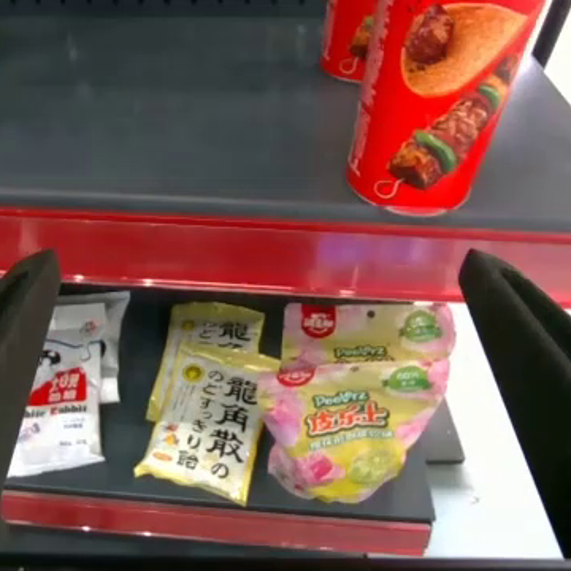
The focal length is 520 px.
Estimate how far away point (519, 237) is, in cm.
26.3
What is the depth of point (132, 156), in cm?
31.1
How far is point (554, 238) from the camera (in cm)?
26.2
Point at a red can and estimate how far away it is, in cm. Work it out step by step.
Location: (446, 45)
Endpoints: (364, 86), (501, 112)
Size in pixels = sqrt((501 - 364)^2 + (112 - 86)^2) = 139 px
Physical size ≈ 6.0 cm
Depth = focal length * physical size / size in pixels = 520 * 6.0 / 139 = 22.4 cm
